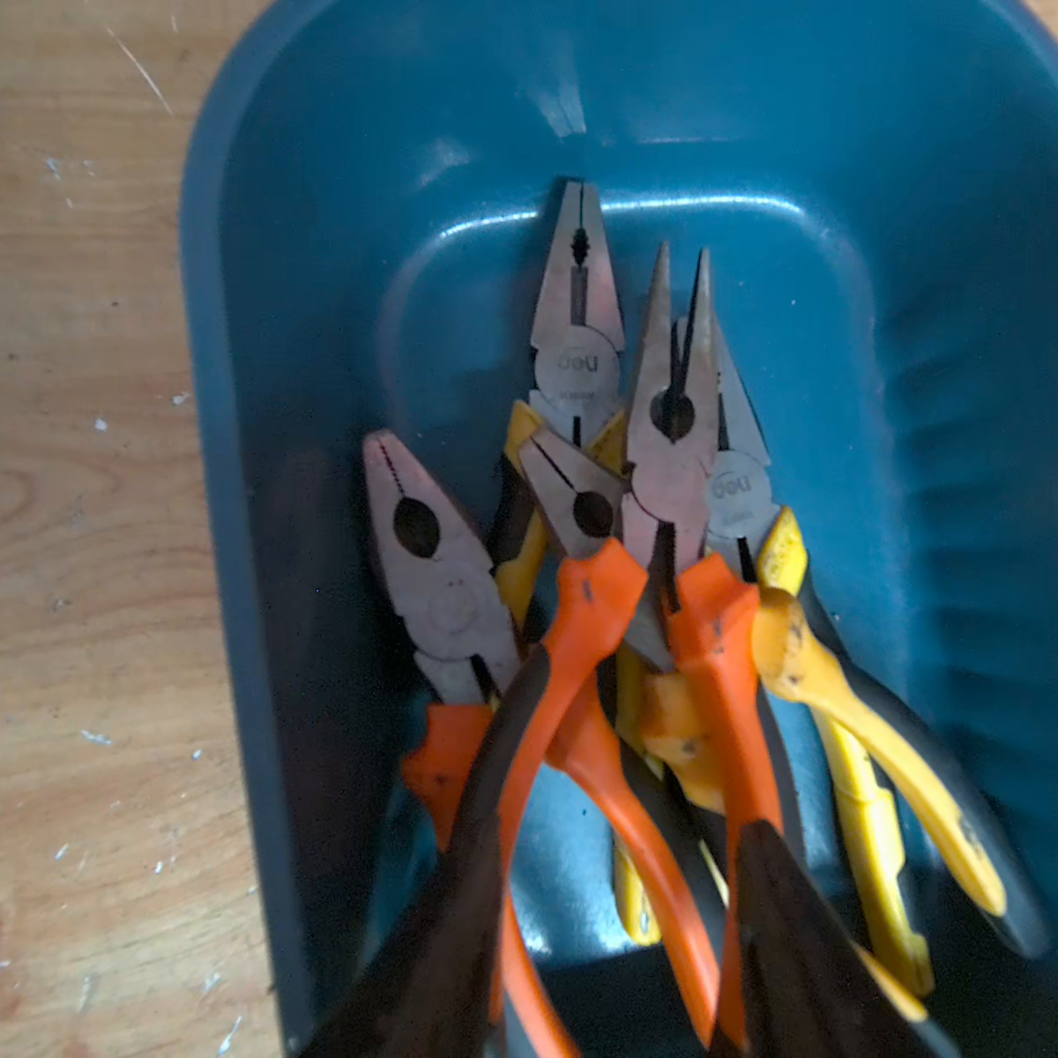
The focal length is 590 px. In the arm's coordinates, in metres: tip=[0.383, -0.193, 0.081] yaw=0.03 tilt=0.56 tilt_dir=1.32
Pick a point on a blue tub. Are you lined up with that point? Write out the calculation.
Blue tub: at (871, 148)
Spot straight below the gripper: (585, 788)
Offset right in the image: about 0.072 m
Offset up in the image: about 0.136 m
Image right, in the arm's axes = (cos(yaw), sin(yaw)) = (cos(0.03), sin(0.03)) = (1.000, 0.030)
Image up, in the arm's axes = (-sin(yaw), cos(yaw)) = (-0.030, 1.000)
Move = offset right * image right + offset up * image up = 0.072 * (1.000, 0.030) + 0.136 * (-0.030, 1.000) = (0.068, 0.138) m
Target = tip + move = (0.383, -0.193) + (0.068, 0.138) = (0.451, -0.055) m
Distance to move = sqrt(0.068^2 + 0.138^2) = 0.154 m
Lined up (within 0.02 m)? 0.154 >= 0.02, so no
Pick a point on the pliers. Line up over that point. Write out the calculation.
Pliers: at (430, 556)
Spot straight below the gripper: (585, 788)
Offset right in the image: about -0.032 m
Offset up in the image: about 0.044 m
Image right, in the arm's axes = (cos(yaw), sin(yaw)) = (cos(0.03), sin(0.03)) = (1.000, 0.030)
Image up, in the arm's axes = (-sin(yaw), cos(yaw)) = (-0.030, 1.000)
Move = offset right * image right + offset up * image up = -0.032 * (1.000, 0.030) + 0.044 * (-0.030, 1.000) = (-0.033, 0.043) m
Target = tip + move = (0.383, -0.193) + (-0.033, 0.043) = (0.350, -0.150) m
Distance to move = sqrt((-0.033)^2 + 0.043^2) = 0.054 m
Already lined up (within 0.02 m)? 0.054 >= 0.02, so no
